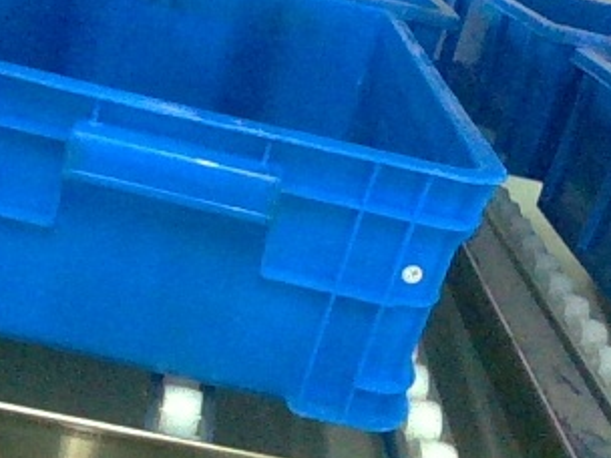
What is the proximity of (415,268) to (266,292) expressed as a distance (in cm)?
7.5

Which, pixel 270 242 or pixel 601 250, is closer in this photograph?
pixel 270 242

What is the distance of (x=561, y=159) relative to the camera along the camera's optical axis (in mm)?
827

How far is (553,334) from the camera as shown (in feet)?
1.97

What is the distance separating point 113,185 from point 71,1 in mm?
414

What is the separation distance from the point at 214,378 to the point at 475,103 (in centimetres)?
67.4

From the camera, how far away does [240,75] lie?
0.78 metres

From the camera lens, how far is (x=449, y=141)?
46.3 centimetres

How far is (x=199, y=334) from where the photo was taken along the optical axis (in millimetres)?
427

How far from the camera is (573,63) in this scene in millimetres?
810

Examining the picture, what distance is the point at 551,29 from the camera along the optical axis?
2.774 ft

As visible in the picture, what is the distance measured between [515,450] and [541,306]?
0.512 feet

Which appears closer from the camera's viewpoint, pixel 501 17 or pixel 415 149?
pixel 415 149

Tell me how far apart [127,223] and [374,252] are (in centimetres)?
12.2

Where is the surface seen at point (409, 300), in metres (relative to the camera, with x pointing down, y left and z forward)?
(0.035, -0.051, 0.422)

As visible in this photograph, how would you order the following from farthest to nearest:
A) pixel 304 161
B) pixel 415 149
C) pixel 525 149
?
pixel 525 149 → pixel 415 149 → pixel 304 161

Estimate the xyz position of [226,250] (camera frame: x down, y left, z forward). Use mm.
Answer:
(10, 40, 400)

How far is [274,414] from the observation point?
0.49m

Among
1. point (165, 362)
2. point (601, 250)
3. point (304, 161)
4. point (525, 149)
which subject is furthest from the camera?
point (525, 149)

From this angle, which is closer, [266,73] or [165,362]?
[165,362]

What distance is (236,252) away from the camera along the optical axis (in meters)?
0.40

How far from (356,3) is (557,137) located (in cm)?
26.6

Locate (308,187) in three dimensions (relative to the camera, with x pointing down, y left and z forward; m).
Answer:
(-0.020, -0.001, 0.384)
